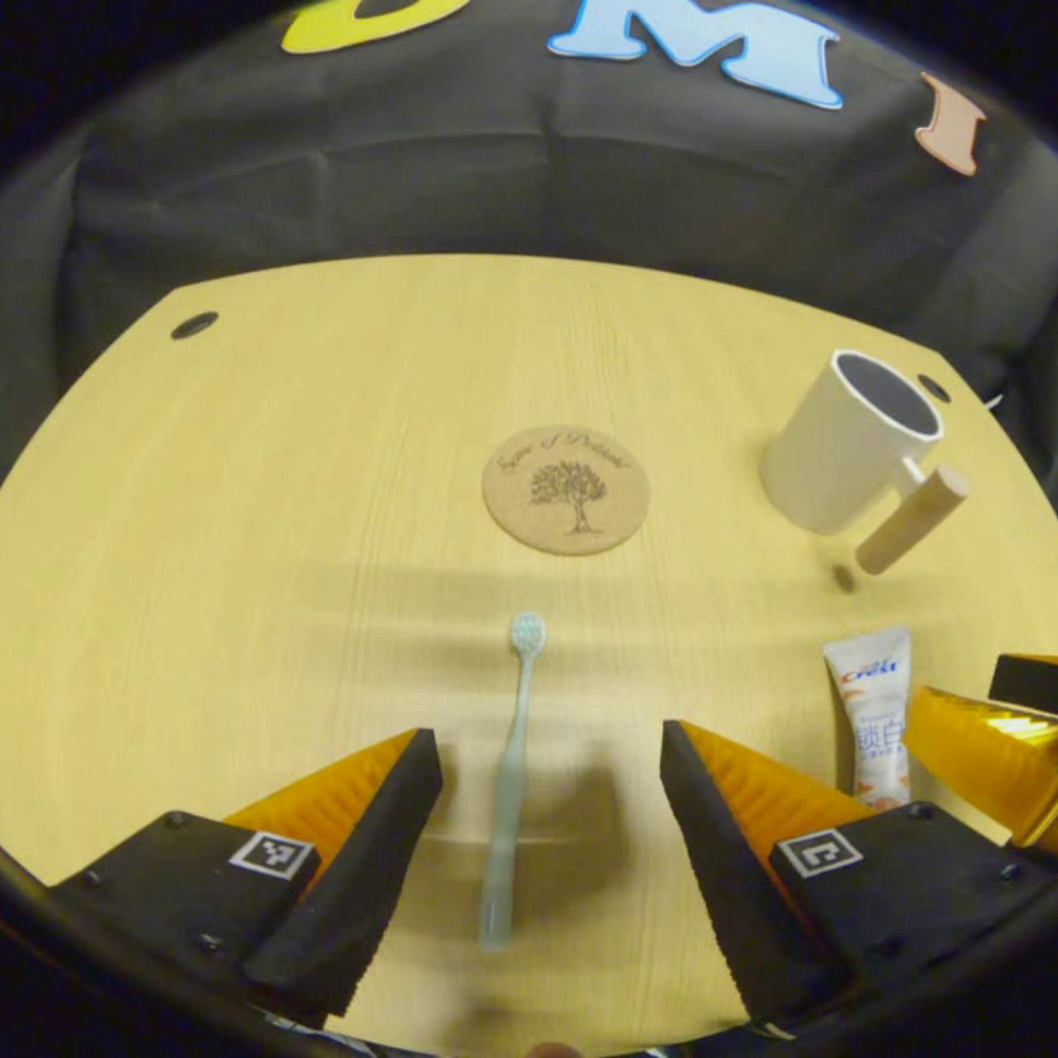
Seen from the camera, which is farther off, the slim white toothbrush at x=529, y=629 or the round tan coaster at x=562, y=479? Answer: The round tan coaster.
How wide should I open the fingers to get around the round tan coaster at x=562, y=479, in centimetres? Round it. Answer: About 10cm.
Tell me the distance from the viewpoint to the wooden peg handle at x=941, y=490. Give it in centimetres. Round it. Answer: About 17cm.
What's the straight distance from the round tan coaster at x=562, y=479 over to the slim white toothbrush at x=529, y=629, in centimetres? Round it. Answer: About 11cm.
